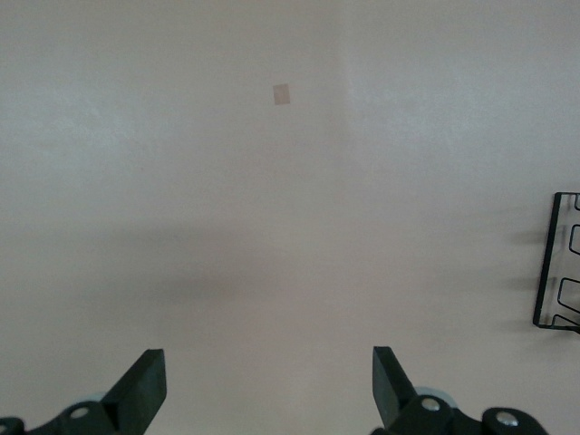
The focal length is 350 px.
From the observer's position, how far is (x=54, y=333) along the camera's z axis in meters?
0.614

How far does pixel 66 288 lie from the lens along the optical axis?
0.601 m

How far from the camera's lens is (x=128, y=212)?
1.894 ft

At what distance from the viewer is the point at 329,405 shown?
0.621 m

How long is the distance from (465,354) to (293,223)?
1.227ft

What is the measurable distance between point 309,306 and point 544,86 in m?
0.501

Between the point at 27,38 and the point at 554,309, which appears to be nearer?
the point at 27,38

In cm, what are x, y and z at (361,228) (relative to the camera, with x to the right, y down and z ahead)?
(11.1, 1.2, 57.1)

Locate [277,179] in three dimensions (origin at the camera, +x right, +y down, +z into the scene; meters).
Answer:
(-0.024, -0.066, 0.562)

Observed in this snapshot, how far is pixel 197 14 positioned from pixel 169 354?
1.832 ft

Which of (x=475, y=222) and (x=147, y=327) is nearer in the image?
(x=475, y=222)

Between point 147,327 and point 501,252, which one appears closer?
point 501,252

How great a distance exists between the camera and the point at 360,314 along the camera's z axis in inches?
23.36

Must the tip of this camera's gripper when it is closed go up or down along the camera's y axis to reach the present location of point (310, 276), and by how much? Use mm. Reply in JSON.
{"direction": "down", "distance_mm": 30}

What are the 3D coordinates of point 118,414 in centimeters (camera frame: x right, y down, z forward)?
(-5.6, 6.2, 11.2)

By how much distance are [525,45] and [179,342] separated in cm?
72.7

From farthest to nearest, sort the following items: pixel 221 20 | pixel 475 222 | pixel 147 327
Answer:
pixel 147 327 > pixel 475 222 > pixel 221 20

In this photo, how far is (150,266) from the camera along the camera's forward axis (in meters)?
0.591

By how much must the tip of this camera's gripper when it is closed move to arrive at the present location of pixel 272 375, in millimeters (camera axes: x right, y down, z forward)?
(-26, 209, 451)

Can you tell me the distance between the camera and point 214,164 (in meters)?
0.561

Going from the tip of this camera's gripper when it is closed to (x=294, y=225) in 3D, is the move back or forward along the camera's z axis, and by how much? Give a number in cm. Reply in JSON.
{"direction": "forward", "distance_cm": 40.9}

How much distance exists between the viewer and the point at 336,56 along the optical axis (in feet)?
1.740

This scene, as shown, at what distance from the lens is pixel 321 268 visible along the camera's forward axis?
583mm

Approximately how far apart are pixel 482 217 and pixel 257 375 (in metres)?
0.464

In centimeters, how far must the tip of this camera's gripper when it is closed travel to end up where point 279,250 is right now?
41.6

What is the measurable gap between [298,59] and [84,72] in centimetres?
33.4

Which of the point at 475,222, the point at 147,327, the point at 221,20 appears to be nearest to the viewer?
the point at 221,20
